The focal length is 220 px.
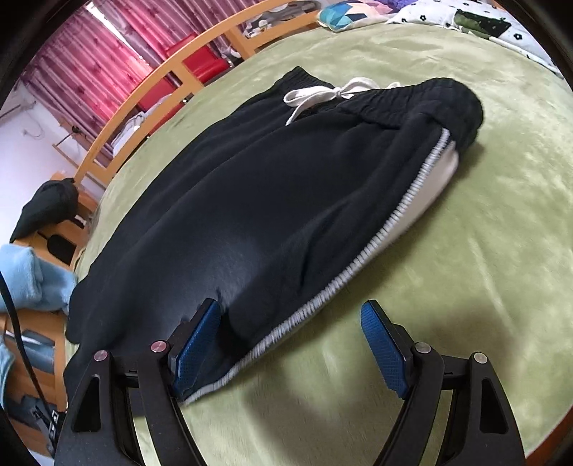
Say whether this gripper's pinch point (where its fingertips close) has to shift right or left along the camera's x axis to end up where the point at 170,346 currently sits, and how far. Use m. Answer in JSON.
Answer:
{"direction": "left", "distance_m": 0.048}

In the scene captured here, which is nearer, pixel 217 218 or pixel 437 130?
pixel 437 130

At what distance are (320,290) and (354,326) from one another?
0.123 ft

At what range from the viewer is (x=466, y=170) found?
119mm

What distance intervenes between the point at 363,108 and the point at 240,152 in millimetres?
116

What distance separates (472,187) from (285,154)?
5.70 inches

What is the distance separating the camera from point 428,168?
0.096 m

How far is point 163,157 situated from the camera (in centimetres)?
51.0

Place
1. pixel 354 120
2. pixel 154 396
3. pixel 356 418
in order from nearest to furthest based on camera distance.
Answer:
pixel 154 396
pixel 356 418
pixel 354 120

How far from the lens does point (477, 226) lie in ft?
0.335

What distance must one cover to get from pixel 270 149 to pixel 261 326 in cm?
13.4

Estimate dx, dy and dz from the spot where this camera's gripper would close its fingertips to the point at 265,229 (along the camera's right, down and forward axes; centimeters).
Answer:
(-1.8, -4.7, 2.5)

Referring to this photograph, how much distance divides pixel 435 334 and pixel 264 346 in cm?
9.2

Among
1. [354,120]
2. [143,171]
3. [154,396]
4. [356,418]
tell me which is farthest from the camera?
[143,171]

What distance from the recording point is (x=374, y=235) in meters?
0.099

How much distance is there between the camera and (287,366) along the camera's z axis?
0.122m

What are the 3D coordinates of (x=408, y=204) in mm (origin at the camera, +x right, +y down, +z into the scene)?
(59, -20, 98)

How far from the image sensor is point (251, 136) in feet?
0.757

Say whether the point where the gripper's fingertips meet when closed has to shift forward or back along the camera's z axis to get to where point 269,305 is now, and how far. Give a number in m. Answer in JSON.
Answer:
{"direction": "back", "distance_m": 0.023}

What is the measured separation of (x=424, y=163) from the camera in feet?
0.317

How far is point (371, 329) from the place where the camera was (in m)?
0.095

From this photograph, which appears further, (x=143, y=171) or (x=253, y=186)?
(x=143, y=171)

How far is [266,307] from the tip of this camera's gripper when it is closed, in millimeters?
27

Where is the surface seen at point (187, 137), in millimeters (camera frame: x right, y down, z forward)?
(-264, -274, 477)

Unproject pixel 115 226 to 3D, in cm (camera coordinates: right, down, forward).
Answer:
(-50.5, -5.3, 49.1)

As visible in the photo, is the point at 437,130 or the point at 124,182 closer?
the point at 437,130

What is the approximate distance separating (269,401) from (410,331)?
9.4 cm
